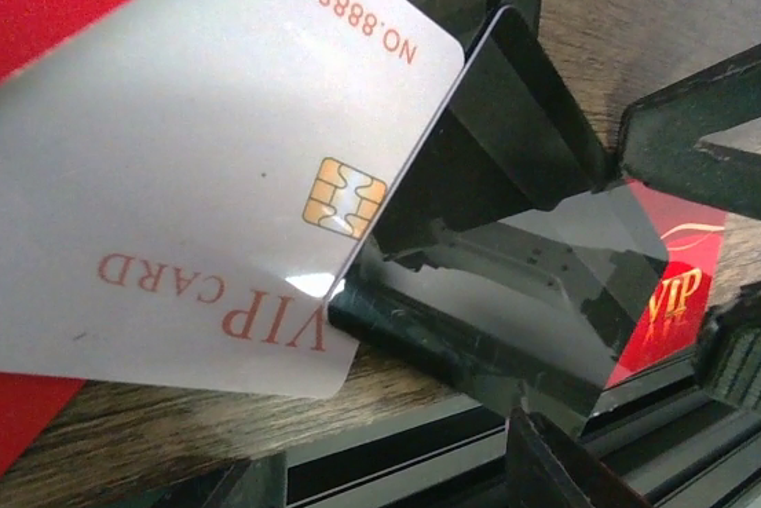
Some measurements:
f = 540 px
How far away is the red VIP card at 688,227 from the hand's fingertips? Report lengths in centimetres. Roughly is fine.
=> 9 cm
